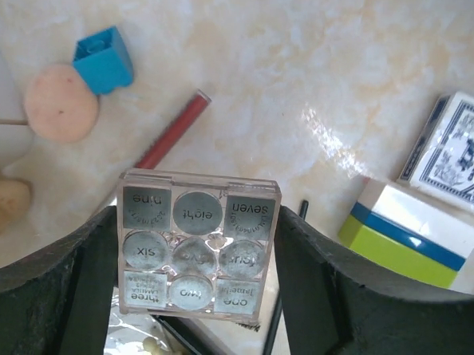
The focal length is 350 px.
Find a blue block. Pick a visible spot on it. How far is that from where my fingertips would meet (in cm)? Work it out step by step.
Where the fingertips would meet: at (199, 213), depth ≈ 14.9 cm
Blue block: at (101, 63), depth ≈ 23.3 cm
Ahead = object depth - fingertip depth = 23.3 - 14.9 = 8.4 cm
Right of the fingertips ≈ -6.8 cm
Down from the fingertips ≈ -9.0 cm
Total distance = √(ahead² + right² + down²) = √(8.4² + (-6.8)² + (-9.0)²) = 14.1 cm
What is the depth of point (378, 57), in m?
0.23
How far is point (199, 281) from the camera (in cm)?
13.8
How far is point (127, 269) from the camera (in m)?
0.14
